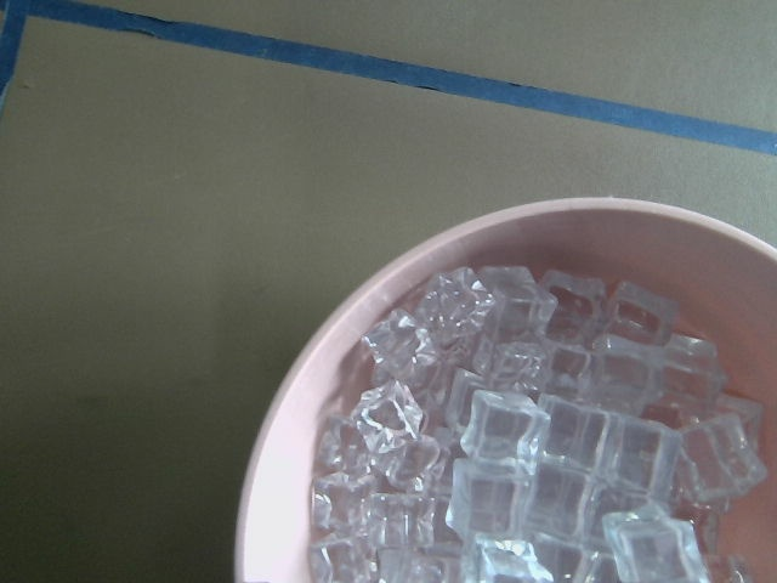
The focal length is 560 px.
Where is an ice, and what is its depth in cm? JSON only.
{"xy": [505, 431], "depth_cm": 20.1}
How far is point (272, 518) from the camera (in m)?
0.175
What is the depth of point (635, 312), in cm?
21.4
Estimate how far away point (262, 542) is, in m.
0.167
